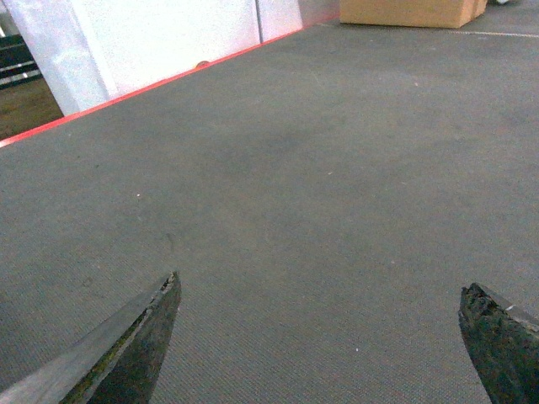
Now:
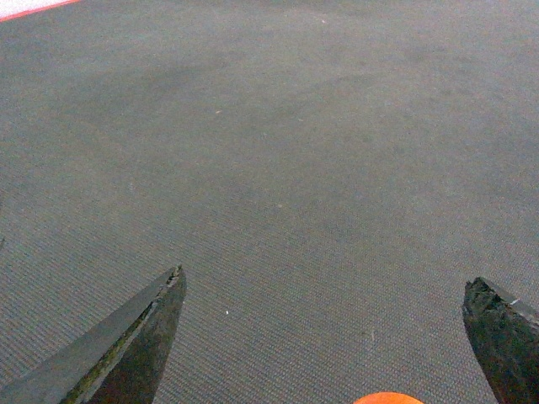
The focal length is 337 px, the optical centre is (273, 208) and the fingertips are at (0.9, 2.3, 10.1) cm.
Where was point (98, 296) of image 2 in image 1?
[255, 327]
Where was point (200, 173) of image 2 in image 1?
[321, 229]
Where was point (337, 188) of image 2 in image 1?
[443, 249]
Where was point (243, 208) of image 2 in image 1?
[361, 262]
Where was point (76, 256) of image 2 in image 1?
[232, 290]
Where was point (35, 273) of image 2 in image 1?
[205, 301]
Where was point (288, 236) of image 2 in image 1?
[402, 289]
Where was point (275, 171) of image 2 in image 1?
[386, 230]
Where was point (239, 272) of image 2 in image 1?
[363, 317]
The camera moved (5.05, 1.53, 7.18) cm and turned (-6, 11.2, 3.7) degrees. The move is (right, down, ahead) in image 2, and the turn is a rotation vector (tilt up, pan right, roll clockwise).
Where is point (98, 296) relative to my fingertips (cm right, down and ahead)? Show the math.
In image 1: (255, 327)
Lens distortion: small
With the camera's turn undone = (255, 327) rotated by (6, -11.2, -3.7) degrees = (196, 294)
Shift in x = 196 - 98 = 98 px
Pixels from centre = 196 - 273 = -77 px
Depth = (focal length × move right - pixels from centre × move ahead) / shift = (337 × 5.05 - (-77) × 7.18) / 98 = (1701.85 - (-552.86)) / 98 = 2254.71 / 98 = 23.0 cm
Right of the camera = (x - centre x) × depth / focal length = (98 - 273) × 23.0 / 337 = -11.9 cm
Down from the camera = (y - centre y) × depth / focal length = (296 - 208) × 23.0 / 337 = 6.0 cm
Offset = (right, down, depth) - fingertips = (-11.9, 6.0, 23.0) - (0.9, 2.3, 10.1) = (-12.8, 3.7, 12.9) cm
Is that point where the fingertips would close? no
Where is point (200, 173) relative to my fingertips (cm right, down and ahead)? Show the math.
In image 1: (321, 229)
Lens distortion: small
With the camera's turn undone = (321, 229) rotated by (6, -11.2, -3.7) degrees = (255, 193)
Shift in x = 255 - 200 = 55 px
Pixels from centre = 255 - 273 = -18 px
Depth = (focal length × move right - pixels from centre × move ahead) / shift = (337 × 5.05 - (-18) × 7.18) / 55 = (1701.85 - (-129.24)) / 55 = 1831.09 / 55 = 33.3 cm
Right of the camera = (x - centre x) × depth / focal length = (200 - 273) × 33.3 / 337 = -7.2 cm
Down from the camera = (y - centre y) × depth / focal length = (173 - 208) × 33.3 / 337 = -3.5 cm
Offset = (right, down, depth) - fingertips = (-7.2, -3.5, 33.3) - (0.9, 2.3, 10.1) = (-8.1, -5.8, 23.2) cm
Is that point where the fingertips would close? no
